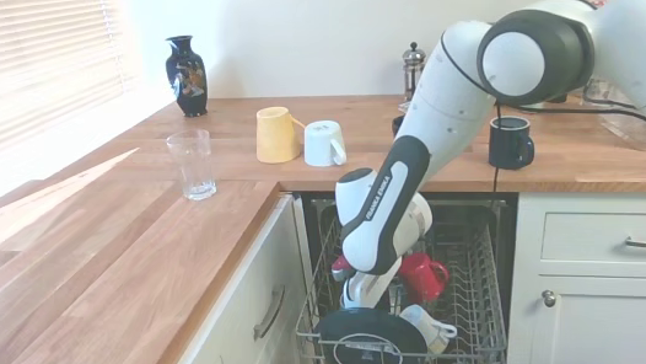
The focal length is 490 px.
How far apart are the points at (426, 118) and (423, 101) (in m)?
0.03
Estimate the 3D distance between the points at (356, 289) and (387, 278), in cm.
12.2
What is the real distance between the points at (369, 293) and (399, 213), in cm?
25.2
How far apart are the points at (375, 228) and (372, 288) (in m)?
0.22
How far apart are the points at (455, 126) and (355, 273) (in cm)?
35.5
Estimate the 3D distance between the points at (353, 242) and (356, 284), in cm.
14.1
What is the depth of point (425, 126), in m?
0.69
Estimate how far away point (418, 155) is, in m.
0.68
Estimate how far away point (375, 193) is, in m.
0.73
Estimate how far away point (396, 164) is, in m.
0.70
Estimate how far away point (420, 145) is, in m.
0.68
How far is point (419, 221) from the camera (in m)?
0.82
